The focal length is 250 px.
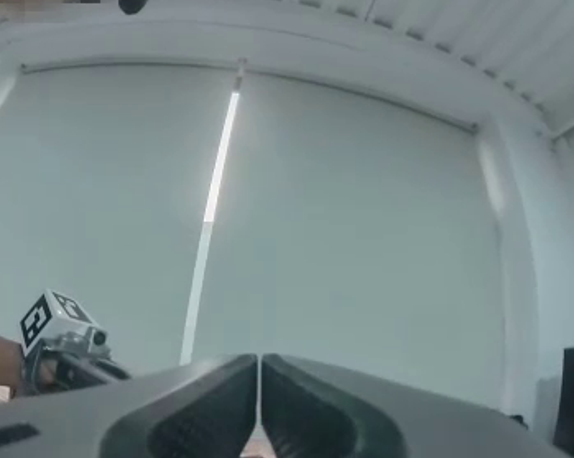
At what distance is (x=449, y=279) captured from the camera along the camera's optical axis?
1.170m

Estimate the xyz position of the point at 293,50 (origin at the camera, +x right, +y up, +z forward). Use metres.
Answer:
(0.056, 1.060, 1.306)

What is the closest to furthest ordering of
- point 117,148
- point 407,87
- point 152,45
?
point 117,148 < point 152,45 < point 407,87

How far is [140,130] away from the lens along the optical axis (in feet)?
3.662

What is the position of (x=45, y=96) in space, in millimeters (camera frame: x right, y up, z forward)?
(-1532, 883, 1082)

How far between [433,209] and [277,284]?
947 millimetres

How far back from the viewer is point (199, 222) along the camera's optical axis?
3.368 ft

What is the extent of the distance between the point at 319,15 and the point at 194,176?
1.214 m

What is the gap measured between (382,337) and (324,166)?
2.760 ft

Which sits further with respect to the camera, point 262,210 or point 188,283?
point 262,210

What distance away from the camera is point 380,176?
127.9 cm

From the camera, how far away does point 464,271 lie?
1.205m

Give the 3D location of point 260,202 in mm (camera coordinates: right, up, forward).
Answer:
(-116, 118, 1106)

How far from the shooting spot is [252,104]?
1.283 meters

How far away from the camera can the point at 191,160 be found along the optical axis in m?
1.112

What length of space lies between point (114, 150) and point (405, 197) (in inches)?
59.66

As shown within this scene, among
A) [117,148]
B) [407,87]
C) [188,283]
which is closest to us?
[188,283]

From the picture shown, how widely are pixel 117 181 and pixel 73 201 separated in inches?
9.58

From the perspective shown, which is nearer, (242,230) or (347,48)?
(242,230)

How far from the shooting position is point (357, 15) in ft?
4.154

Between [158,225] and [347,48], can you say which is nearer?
[158,225]

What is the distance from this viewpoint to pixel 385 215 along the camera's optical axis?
1207mm

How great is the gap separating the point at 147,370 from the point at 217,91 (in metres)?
1.428
